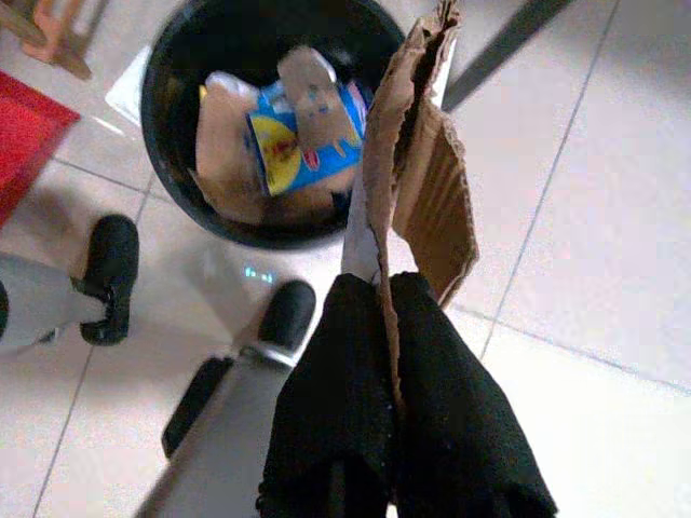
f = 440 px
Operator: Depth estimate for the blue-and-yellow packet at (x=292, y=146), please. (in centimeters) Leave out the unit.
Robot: 47.6
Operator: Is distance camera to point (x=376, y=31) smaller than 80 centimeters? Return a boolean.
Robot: true
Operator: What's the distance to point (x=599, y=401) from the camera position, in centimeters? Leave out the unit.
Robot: 67.6
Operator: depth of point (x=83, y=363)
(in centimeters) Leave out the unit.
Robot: 62.7
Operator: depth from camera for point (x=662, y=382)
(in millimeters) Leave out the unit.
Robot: 679
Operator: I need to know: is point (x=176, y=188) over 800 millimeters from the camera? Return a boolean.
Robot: false
